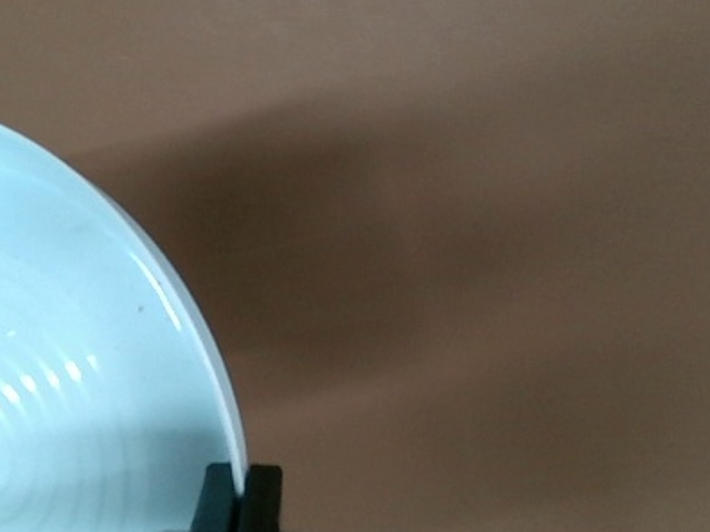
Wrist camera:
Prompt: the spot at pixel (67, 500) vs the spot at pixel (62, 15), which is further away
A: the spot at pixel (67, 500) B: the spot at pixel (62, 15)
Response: B

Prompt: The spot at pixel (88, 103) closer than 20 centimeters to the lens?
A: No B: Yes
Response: A

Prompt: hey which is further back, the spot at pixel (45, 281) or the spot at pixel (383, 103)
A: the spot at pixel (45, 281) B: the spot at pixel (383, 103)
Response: B

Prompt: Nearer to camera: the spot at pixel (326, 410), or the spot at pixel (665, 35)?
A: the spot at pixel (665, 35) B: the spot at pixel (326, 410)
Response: A

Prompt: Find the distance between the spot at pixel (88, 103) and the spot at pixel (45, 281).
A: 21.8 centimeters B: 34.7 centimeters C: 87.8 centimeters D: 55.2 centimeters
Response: B

